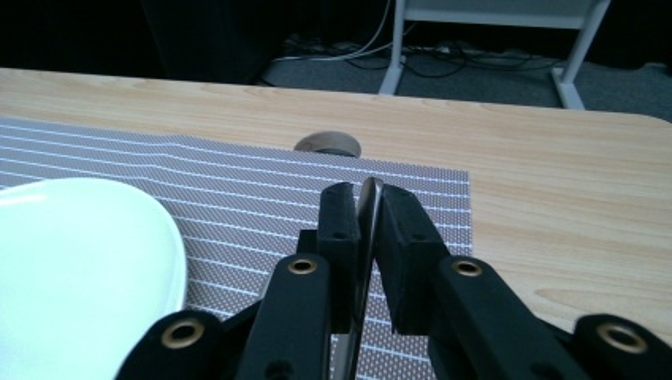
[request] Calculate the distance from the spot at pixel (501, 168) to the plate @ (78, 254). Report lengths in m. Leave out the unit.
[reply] 0.266
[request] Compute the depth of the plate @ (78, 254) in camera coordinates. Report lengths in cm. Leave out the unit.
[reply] 19.5
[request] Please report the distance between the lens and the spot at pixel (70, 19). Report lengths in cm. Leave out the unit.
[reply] 114.4
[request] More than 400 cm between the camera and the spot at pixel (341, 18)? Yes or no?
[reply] No.
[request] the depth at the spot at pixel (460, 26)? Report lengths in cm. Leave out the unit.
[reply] 171.1
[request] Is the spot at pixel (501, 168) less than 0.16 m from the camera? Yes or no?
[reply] No.
